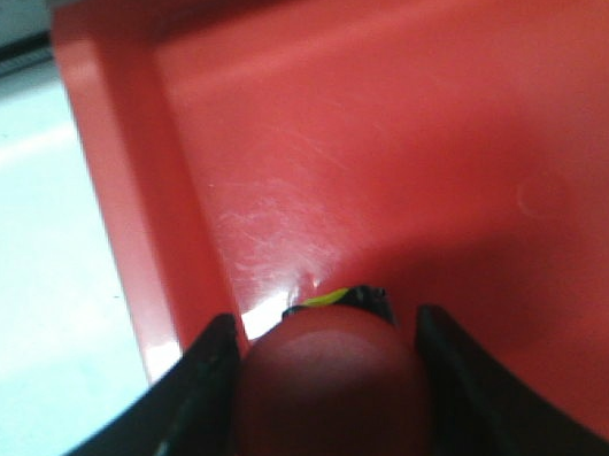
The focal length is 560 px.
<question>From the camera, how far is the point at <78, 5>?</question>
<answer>18.0 centimeters</answer>
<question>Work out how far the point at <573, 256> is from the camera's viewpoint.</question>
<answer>19.3 centimeters</answer>
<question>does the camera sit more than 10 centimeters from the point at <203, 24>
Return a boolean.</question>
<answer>true</answer>
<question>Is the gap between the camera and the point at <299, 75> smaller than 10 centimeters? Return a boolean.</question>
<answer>false</answer>
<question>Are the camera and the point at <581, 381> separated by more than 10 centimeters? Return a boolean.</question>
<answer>true</answer>
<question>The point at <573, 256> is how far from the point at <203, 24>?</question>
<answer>15.5 centimeters</answer>
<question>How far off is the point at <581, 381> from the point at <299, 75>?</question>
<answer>14.4 centimeters</answer>
